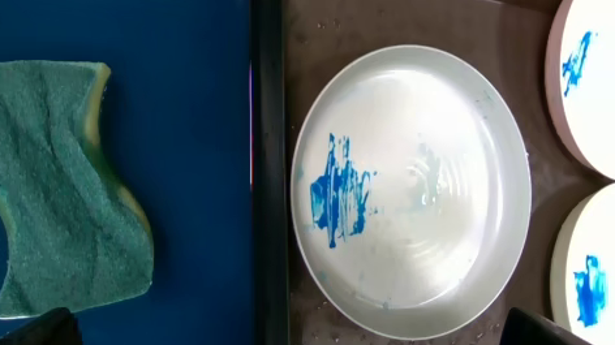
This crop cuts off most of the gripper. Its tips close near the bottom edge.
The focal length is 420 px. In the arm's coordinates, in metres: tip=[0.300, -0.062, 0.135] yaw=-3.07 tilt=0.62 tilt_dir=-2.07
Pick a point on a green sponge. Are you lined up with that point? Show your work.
Green sponge: at (13, 108)
Where the gripper would land if lowered straight down: (193, 255)
Gap right in the picture ≈ -0.081 m
Gap up in the picture ≈ 0.069 m
Picture right, in the arm's axes = (cos(yaw), sin(yaw)) = (cos(-3.07), sin(-3.07)) = (-0.997, -0.072)
Picture up, in the arm's axes = (-sin(yaw), cos(yaw)) = (0.072, -0.997)
Move = gap right · picture right + gap up · picture up = -0.081 · (-0.997, -0.072) + 0.069 · (0.072, -0.997) = (0.086, -0.063) m
Target = tip + move = (0.300, -0.062) + (0.086, -0.063) = (0.386, -0.125) m
Length of the move = √(0.086² + (-0.063)²) = 0.107 m
Lined up (within 0.02 m)? 0.107 ≥ 0.02, so no
